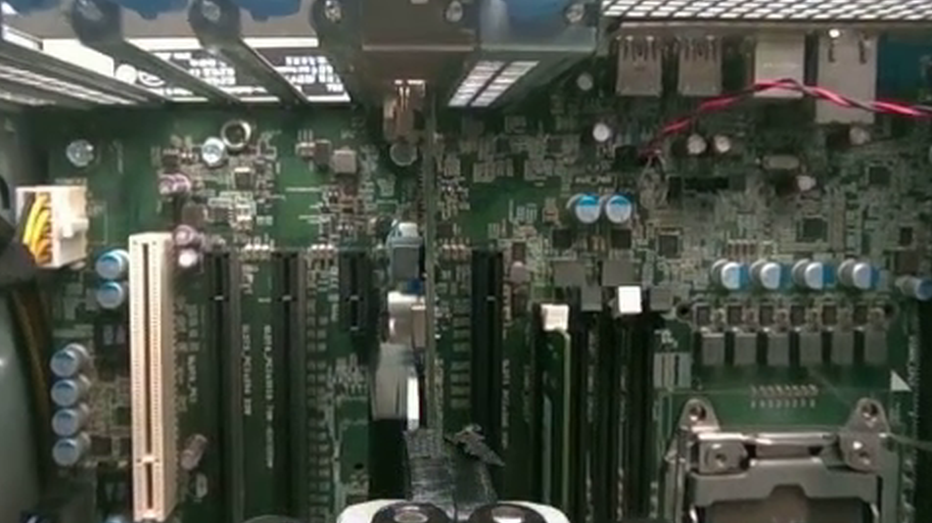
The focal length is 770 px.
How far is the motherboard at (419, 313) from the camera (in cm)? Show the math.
Actual size ≈ 27.2 cm
Edges: (56, 310), (917, 319)
Size in pixels = √((917 - 56)² + (319 - 310)²) = 861 px
Distance from the camera = focal length · actual size / size in pixels = 770 · 27.2 / 861 = 24.3 cm
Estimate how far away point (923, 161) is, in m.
0.242
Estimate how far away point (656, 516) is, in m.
0.243
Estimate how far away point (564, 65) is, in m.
0.150
